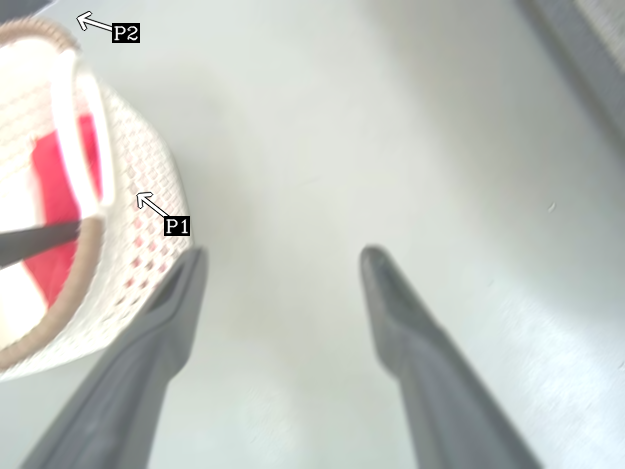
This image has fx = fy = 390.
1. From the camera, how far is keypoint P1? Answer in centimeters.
Roughly 26 centimetres from the viewpoint.
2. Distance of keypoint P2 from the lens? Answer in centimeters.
I'd say 45 centimetres.
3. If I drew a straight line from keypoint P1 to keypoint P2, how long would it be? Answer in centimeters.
~34 centimetres
